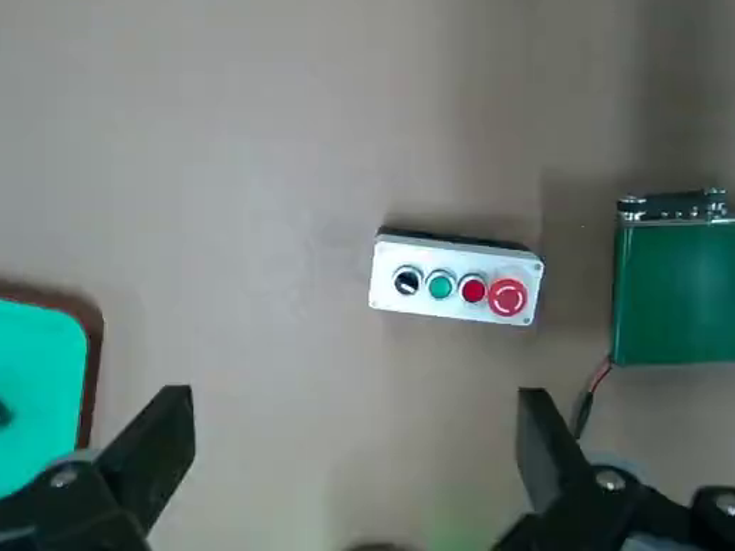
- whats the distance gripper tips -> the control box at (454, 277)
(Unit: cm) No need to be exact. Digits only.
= 41
